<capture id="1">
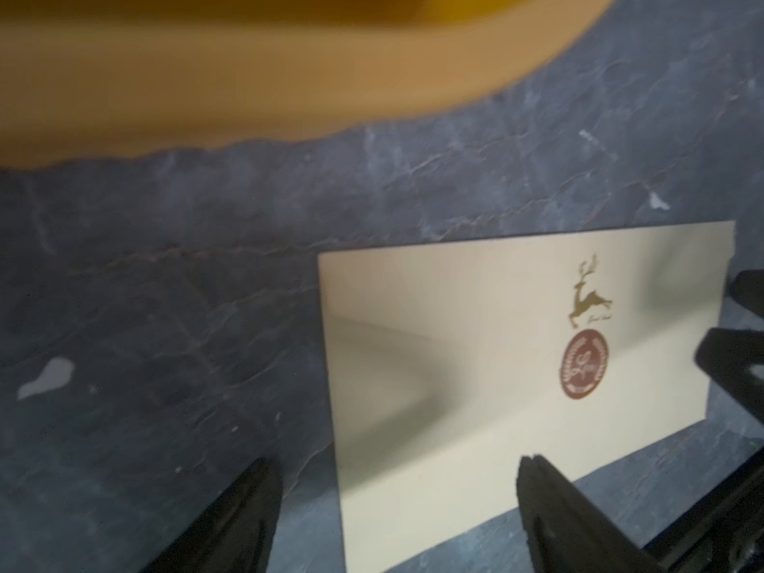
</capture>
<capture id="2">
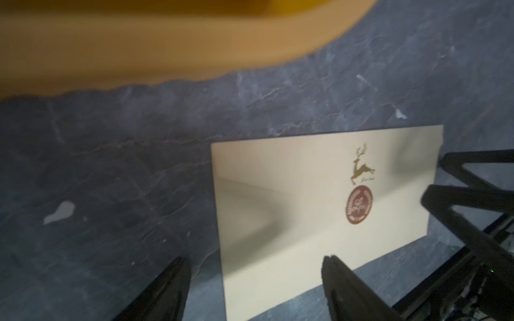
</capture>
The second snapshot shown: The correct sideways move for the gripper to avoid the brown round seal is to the left.
